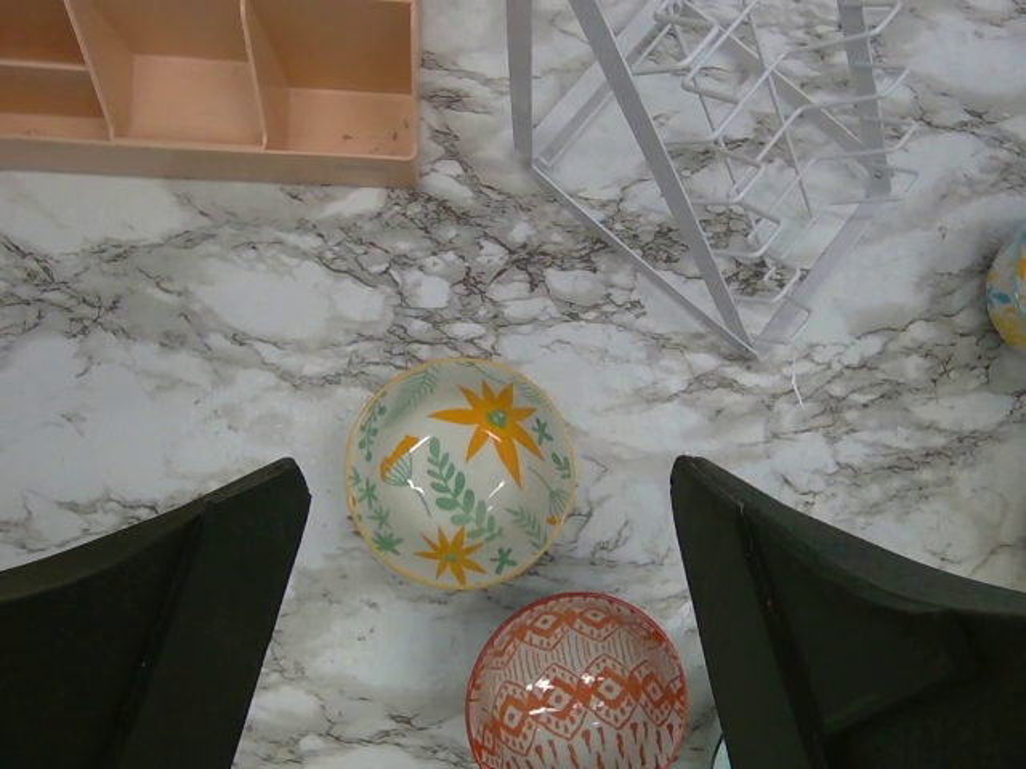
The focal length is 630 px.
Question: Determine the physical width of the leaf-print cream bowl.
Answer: roughly 5 in

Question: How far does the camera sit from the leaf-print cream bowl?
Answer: roughly 15 in

